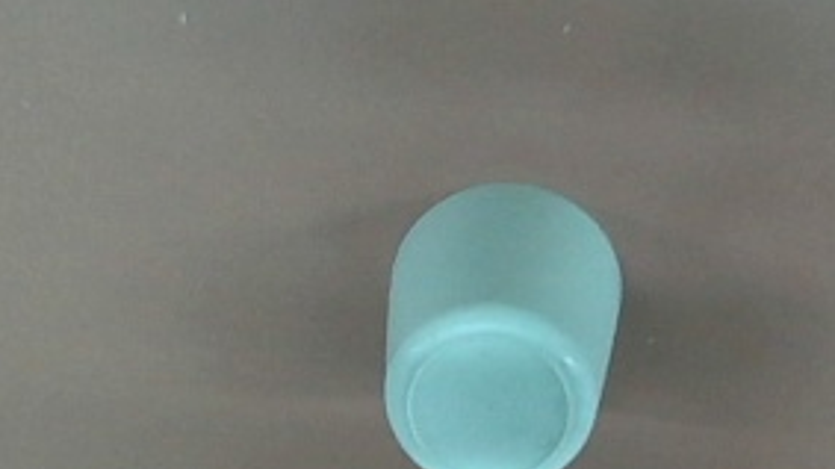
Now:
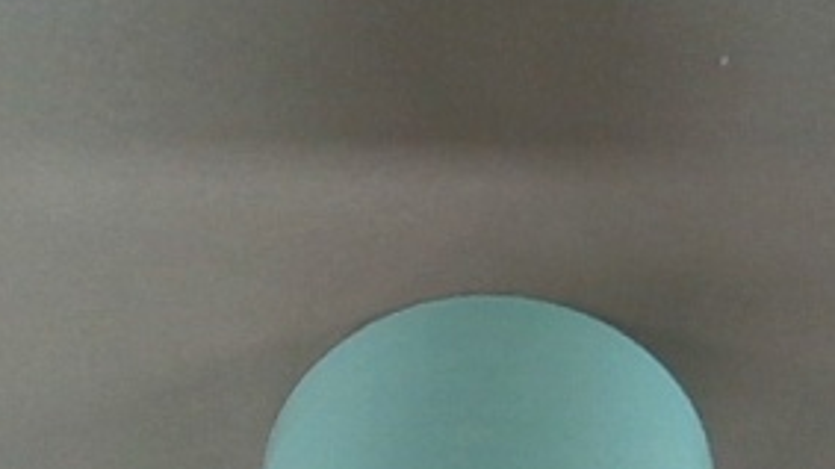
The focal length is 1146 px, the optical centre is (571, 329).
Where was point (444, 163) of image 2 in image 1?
[499, 115]
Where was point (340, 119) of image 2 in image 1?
[451, 90]
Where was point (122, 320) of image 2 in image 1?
[333, 182]
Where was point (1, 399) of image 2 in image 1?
[267, 219]
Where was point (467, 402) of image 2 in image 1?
[504, 225]
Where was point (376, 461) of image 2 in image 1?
[463, 245]
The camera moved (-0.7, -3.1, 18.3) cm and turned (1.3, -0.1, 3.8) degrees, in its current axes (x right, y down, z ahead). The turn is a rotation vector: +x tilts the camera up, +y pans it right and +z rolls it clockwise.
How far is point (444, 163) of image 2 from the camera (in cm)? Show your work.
Same point in image 1: (499, 115)
Lens distortion: small
Corrected for the turn = (499, 115) rotated by (-1.3, 0.1, -3.8) degrees = (488, 147)
Shift in x = 488 − 444 = 44 px
Pixels from centre = 488 − 571 = -83 px
Depth = (focal length × move right − pixels from centre × move ahead) ÷ shift = (1146 × (-0.7) − (-83) × 18.3) ÷ 44 = (-802.2 − (-1518.9)) ÷ 44 = 716.7 ÷ 44 = 16.3 cm
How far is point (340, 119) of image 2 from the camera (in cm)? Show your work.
Same point in image 1: (451, 90)
Lens distortion: small
Corrected for the turn = (451, 90) rotated by (-1.3, 0.1, -3.8) degrees = (439, 125)
Shift in x = 439 − 340 = 99 px
Pixels from centre = 439 − 571 = -132 px
Depth = (focal length × move right − pixels from centre × move ahead) ÷ shift = (1146 × (-0.7) − (-132) × 18.3) ÷ 99 = (-802.2 − (-2415.6)) ÷ 99 = 1613.4 ÷ 99 = 16.3 cm
